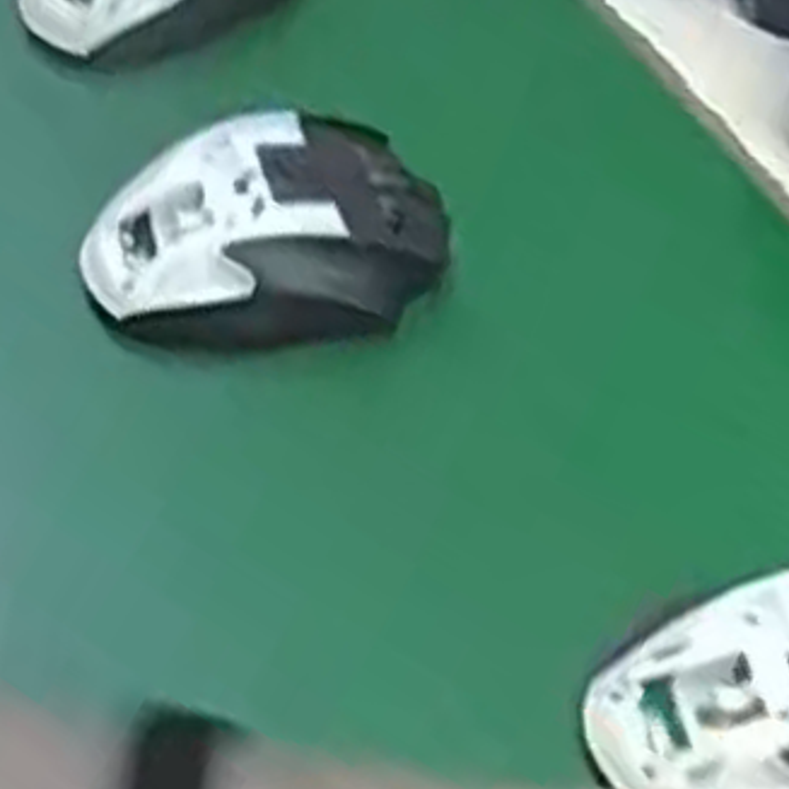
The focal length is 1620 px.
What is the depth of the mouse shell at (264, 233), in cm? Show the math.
Endpoints: (80, 243), (449, 241)
Actual size ~ 11.9 cm
Size in the image = sqrt((449 - 80)**2 + (243 - 241)**2) = 369 px
Distance = focal length * actual size / size in the image = 1620 * 11.9 / 369 = 52.2 cm
